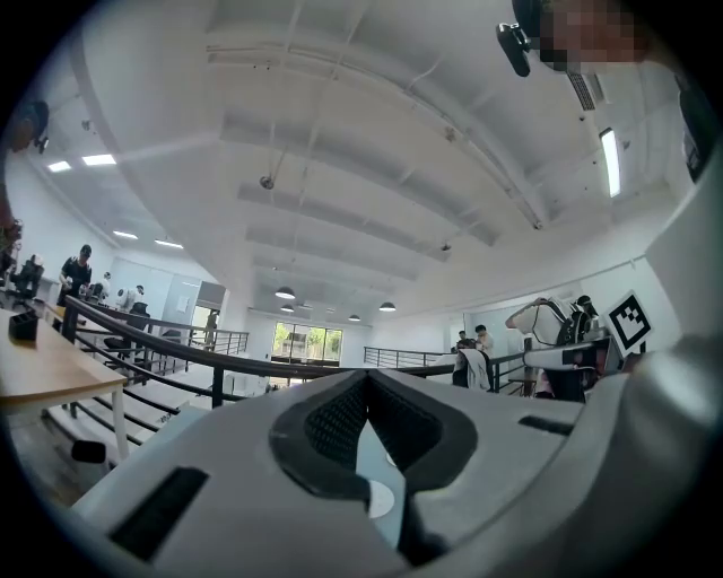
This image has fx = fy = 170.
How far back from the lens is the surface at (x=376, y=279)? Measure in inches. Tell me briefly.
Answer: The surface at (x=376, y=279) sits 245.7 inches from the camera.
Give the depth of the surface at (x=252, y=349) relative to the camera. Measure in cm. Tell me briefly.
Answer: In this image, the depth of the surface at (x=252, y=349) is roughly 595.1 centimeters.
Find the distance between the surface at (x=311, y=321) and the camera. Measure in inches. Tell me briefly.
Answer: In camera coordinates, the surface at (x=311, y=321) has a depth of 274.5 inches.
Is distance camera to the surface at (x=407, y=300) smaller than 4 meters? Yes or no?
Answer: No.
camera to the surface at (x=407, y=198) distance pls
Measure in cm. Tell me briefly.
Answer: Looking through the camera, the surface at (x=407, y=198) is about 264.8 centimeters away.
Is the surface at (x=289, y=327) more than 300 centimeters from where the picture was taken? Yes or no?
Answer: Yes.
